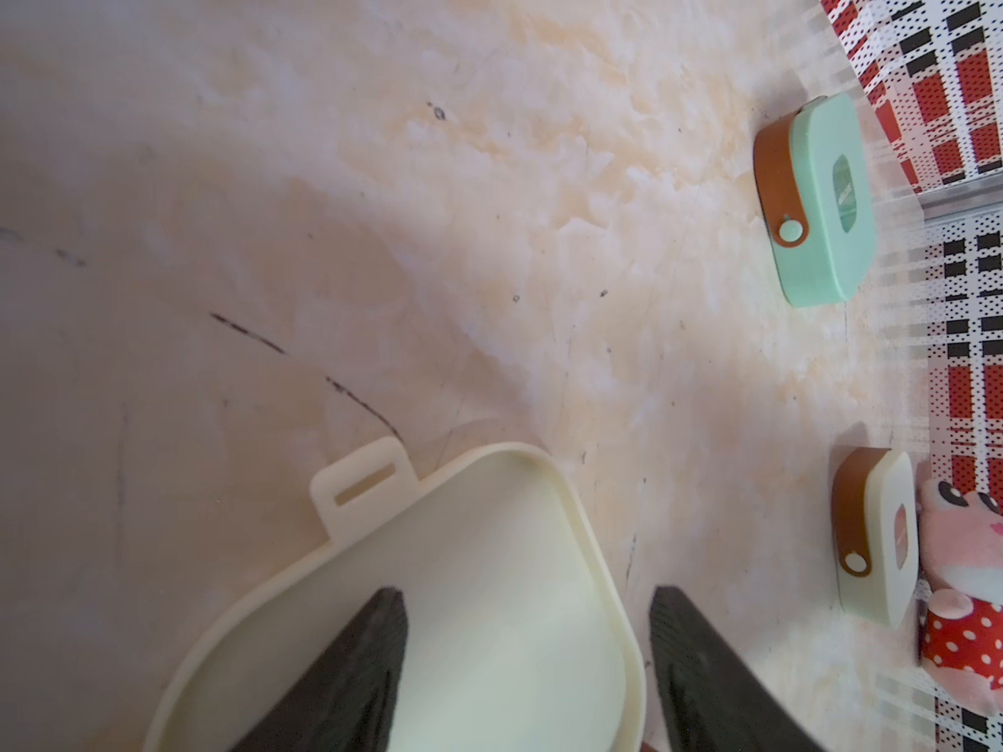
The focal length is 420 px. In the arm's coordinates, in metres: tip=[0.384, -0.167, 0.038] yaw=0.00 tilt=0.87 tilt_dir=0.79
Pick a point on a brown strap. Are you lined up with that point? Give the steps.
Brown strap: pixel (775, 169)
Going straight down, the gripper lands at: (471, 581)
Offset right in the image ≈ 0.180 m
Offset up in the image ≈ 0.166 m
Image right, in the arm's axes = (cos(yaw), sin(yaw)) = (cos(0.00), sin(0.00)) = (1.000, 0.000)
Image up, in the arm's axes = (-sin(yaw), cos(yaw)) = (0.000, 1.000)
Move = offset right * image right + offset up * image up = 0.180 * (1.000, 0.000) + 0.166 * (0.000, 1.000) = (0.180, 0.166) m
Target = tip + move = (0.384, -0.167) + (0.180, 0.166) = (0.564, -0.001) m
Distance to move = sqrt(0.180^2 + 0.166^2) = 0.245 m
Lined up (within 0.02 m)? 0.245 >= 0.02, so no
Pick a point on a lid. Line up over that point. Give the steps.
Lid: pixel (490, 585)
Going straight down, the gripper lands at: (471, 581)
Offset right in the image ≈ 0.007 m
Offset up in the image ≈ -0.002 m
Image right, in the arm's axes = (cos(yaw), sin(yaw)) = (cos(0.00), sin(0.00)) = (1.000, 0.000)
Image up, in the arm's axes = (-sin(yaw), cos(yaw)) = (0.000, 1.000)
Move = offset right * image right + offset up * image up = 0.007 * (1.000, 0.000) + (-0.002) * (0.000, 1.000) = (0.007, -0.002) m
Target = tip + move = (0.384, -0.167) + (0.007, -0.002) = (0.391, -0.169) m
Distance to move = sqrt(0.007^2 + (-0.002)^2) = 0.007 m
Lined up already (within 0.02 m)? 0.007 < 0.02, so yes
